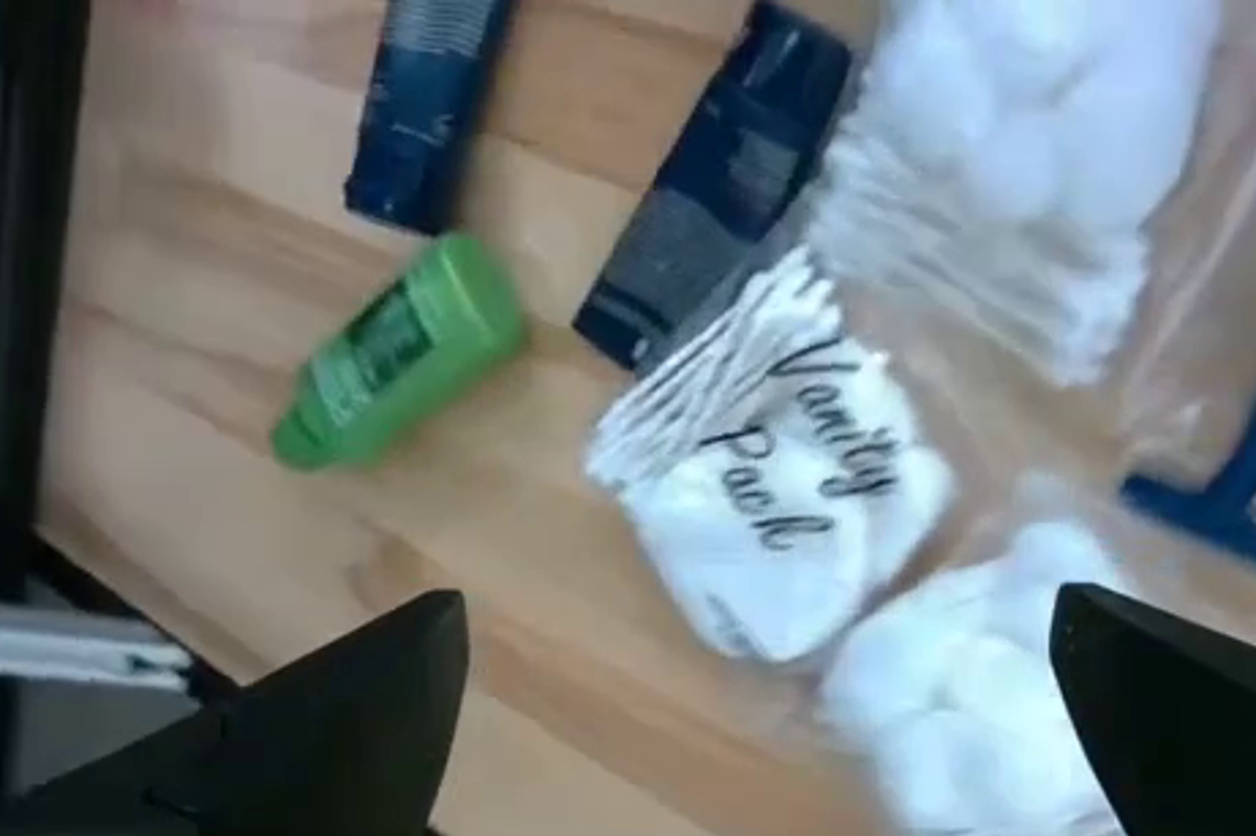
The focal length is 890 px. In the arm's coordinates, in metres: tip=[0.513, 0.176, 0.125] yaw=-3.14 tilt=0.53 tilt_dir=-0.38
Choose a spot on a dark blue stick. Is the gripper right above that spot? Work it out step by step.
Dark blue stick: pixel (1205, 513)
Spot straight below the gripper: (984, 488)
Gap right in the image ~ 0.047 m
Gap up in the image ~ -0.001 m
Image right, in the arm's axes = (cos(yaw), sin(yaw)) = (cos(-3.14), sin(-3.14)) = (-1.000, -0.002)
Image up, in the arm's axes = (-sin(yaw), cos(yaw)) = (0.002, -1.000)
Move = gap right * image right + gap up * image up = 0.047 * (-1.000, -0.002) + (-0.001) * (0.002, -1.000) = (-0.047, 0.001) m
Target = tip + move = (0.513, 0.176) + (-0.047, 0.001) = (0.466, 0.177) m
Length of the move = sqrt((-0.047)**2 + 0.001**2) = 0.047 m
Lined up (within 0.02 m)? 0.047 >= 0.02, so no
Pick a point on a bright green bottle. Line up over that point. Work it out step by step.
Bright green bottle: pixel (437, 330)
Spot straight below the gripper: (984, 488)
Gap right in the image ~ -0.149 m
Gap up in the image ~ 0.037 m
Image right, in the arm's axes = (cos(yaw), sin(yaw)) = (cos(-3.14), sin(-3.14)) = (-1.000, -0.002)
Image up, in the arm's axes = (-sin(yaw), cos(yaw)) = (0.002, -1.000)
Move = gap right * image right + gap up * image up = -0.149 * (-1.000, -0.002) + 0.037 * (0.002, -1.000) = (0.149, -0.037) m
Target = tip + move = (0.513, 0.176) + (0.149, -0.037) = (0.662, 0.139) m
Length of the move = sqrt(0.149**2 + (-0.037)**2) = 0.154 m
Lined up to begin with (within 0.02 m)? 0.154 >= 0.02, so no
